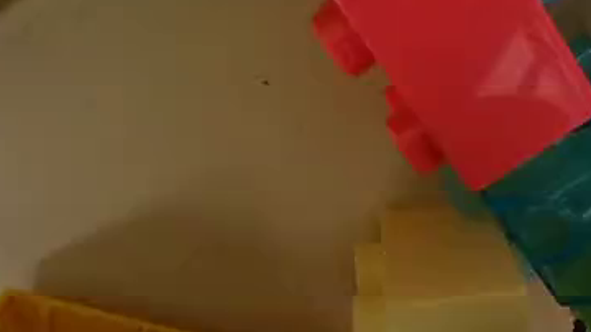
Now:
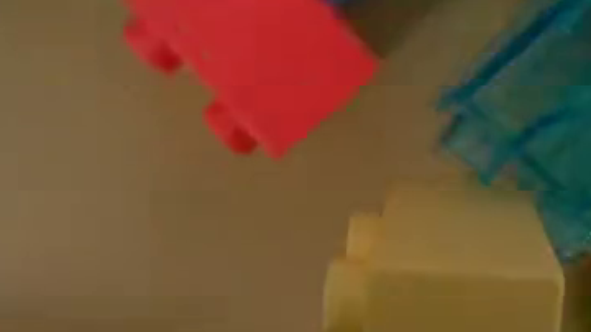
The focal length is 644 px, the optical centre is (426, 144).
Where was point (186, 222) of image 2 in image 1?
[304, 213]
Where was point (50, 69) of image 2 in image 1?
[179, 49]
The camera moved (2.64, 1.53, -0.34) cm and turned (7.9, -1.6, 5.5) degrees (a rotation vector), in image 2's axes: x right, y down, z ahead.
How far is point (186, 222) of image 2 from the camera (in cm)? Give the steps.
Same point in image 1: (304, 213)
Lens distortion: small
With the camera's turn undone = (304, 213) rotated by (-7.9, 1.6, -5.5) degrees = (331, 315)
Parallax in x = 331 - 186 = 145 px
Pixels from centre = 331 - 426 = -95 px
Depth = (focal length * move right - pixels from centre * move ahead) / parallax = (644 * 2.64 - (-95) * (-0.34)) / 145 = (1700.16 - 32.3) / 145 = 1667.86 / 145 = 11.5 cm
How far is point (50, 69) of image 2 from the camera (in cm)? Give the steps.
Same point in image 1: (179, 49)
Lens distortion: small
With the camera's turn undone = (179, 49) rotated by (-7.9, 1.6, -5.5) degrees = (198, 162)
Parallax in x = 198 - 50 = 148 px
Pixels from centre = 198 - 426 = -228 px
Depth = (focal length * move right - pixels from centre * move ahead) / parallax = (644 * 2.64 - (-228) * (-0.34)) / 148 = (1700.16 - 77.52) / 148 = 1622.64 / 148 = 11.0 cm
